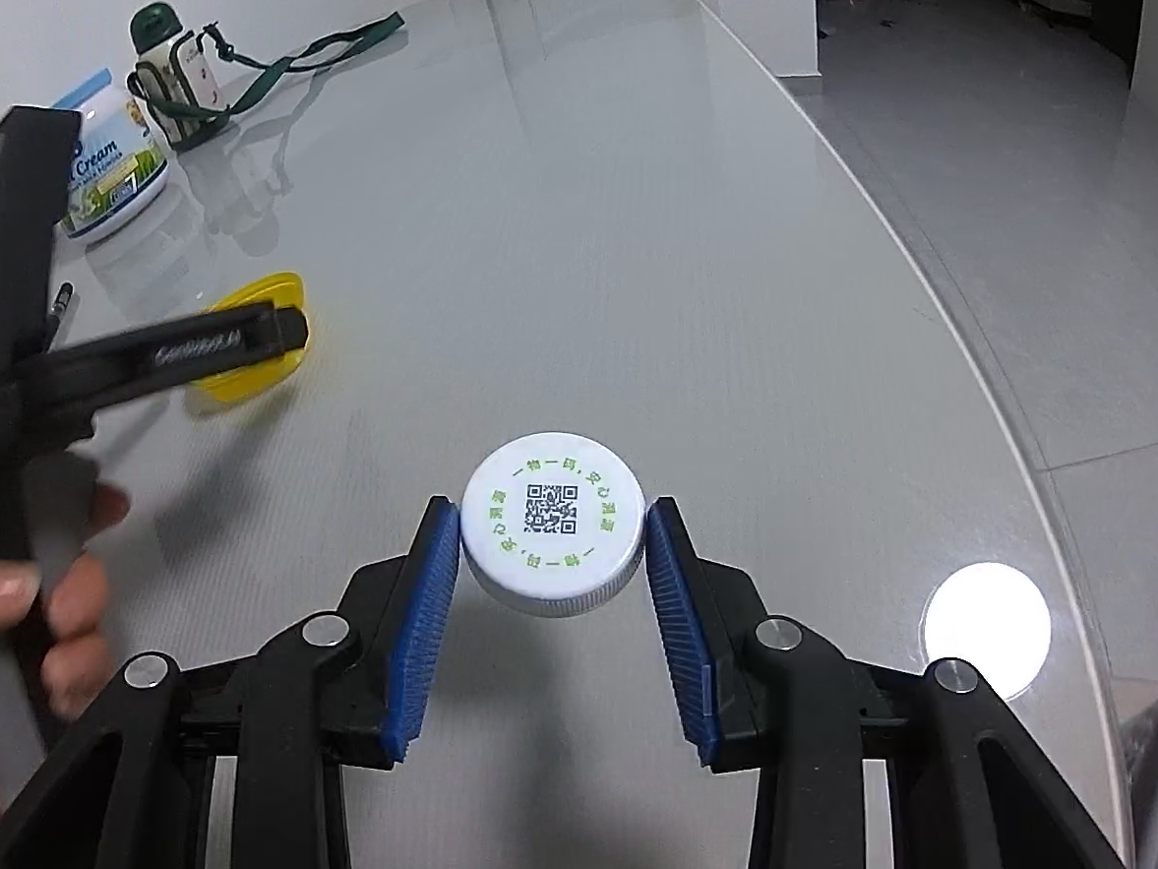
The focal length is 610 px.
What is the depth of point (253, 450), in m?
0.24
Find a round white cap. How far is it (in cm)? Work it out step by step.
Pixel: (552, 534)
Edge pixels: (461, 516), (643, 533)
Apparent size = sqrt((643 - 461)^2 + (533 - 516)^2) = 183 px
True size: about 3.6 cm
Distance = focal length * true size / apparent size = 610 * 3.6 / 183 = 12.0 cm
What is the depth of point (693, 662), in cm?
7.9
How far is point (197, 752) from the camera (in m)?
0.06
